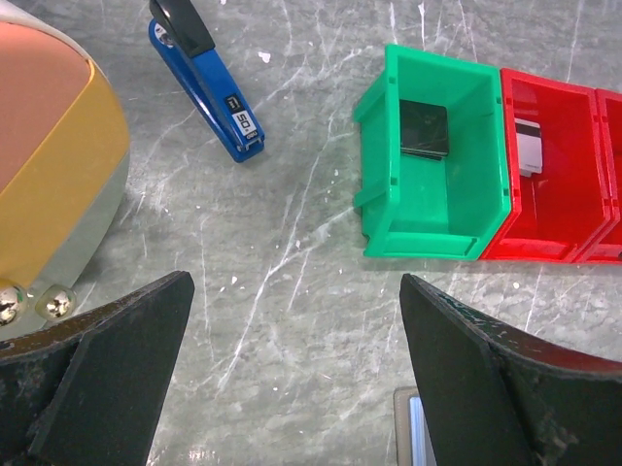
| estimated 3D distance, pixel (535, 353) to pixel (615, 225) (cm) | 43.7 |
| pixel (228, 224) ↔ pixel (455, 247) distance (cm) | 21.2 |
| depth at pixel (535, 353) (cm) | 7.6 |
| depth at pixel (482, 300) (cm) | 40.6 |
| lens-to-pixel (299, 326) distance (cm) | 34.8 |
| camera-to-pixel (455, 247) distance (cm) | 36.0 |
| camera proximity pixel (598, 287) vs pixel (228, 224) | pixel (228, 224) |
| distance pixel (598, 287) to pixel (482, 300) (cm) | 17.0 |
